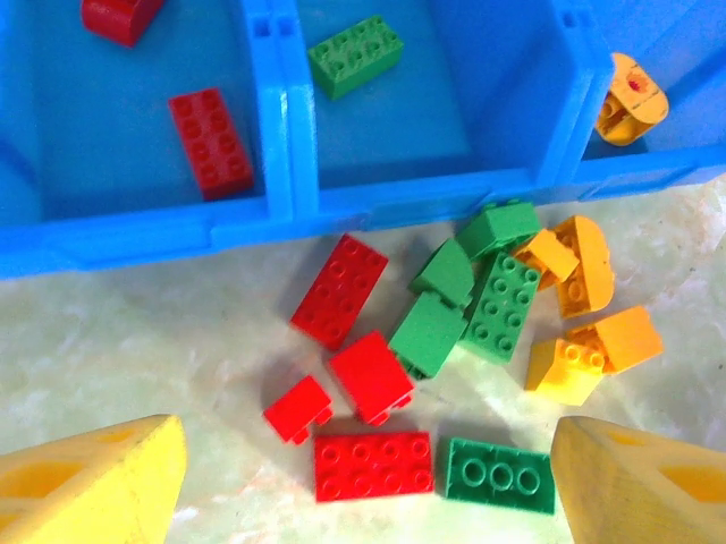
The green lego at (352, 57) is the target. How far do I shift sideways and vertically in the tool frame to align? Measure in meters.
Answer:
0.013 meters left; 0.053 meters up
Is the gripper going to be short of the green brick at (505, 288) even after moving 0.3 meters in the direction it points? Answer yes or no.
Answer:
No
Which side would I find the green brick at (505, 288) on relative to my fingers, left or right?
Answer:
Right
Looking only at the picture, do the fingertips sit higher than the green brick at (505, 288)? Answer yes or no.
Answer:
No
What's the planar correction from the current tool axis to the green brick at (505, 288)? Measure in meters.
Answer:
0.083 meters right; 0.070 meters down
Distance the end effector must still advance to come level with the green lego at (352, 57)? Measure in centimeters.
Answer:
26.0 centimeters
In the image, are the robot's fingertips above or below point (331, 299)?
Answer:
Below
